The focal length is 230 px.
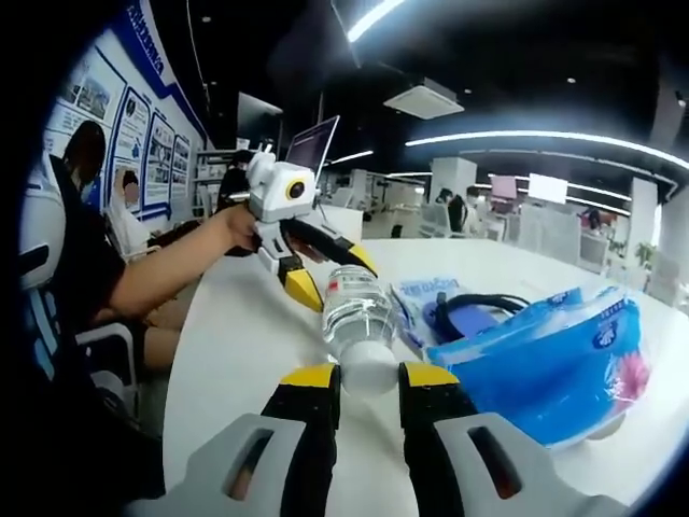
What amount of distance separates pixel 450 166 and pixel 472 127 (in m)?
1.351

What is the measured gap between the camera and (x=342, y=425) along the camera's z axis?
0.392 feet

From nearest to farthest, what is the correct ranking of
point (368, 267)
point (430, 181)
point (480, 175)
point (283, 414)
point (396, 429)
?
point (283, 414) < point (396, 429) < point (368, 267) < point (480, 175) < point (430, 181)

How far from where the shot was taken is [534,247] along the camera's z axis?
1.121m

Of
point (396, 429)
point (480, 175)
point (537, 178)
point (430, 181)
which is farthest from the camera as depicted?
point (430, 181)

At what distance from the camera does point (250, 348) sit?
0.181 m

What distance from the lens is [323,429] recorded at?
0.060m

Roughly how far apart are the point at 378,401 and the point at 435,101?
356.5 cm

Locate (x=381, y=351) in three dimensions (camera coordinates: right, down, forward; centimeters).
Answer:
(0.8, 5.1, 12.3)

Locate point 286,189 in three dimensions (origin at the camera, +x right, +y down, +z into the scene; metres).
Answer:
(-0.093, -0.083, 0.242)

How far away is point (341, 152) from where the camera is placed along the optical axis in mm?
5009

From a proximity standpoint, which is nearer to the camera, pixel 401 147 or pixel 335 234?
pixel 335 234

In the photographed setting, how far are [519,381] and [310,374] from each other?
95mm

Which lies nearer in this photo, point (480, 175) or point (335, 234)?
point (335, 234)

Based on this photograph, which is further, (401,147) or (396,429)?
(401,147)

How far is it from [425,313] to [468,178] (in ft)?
17.972

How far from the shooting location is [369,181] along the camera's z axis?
16.933ft

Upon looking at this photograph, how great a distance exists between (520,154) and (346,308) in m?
5.646

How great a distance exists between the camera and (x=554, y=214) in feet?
3.394

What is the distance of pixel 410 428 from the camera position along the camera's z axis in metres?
0.062

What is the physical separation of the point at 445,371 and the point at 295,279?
0.171m

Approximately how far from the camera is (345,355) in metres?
0.121

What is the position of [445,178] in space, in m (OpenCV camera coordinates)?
(1.842, -1.982, 4.962)
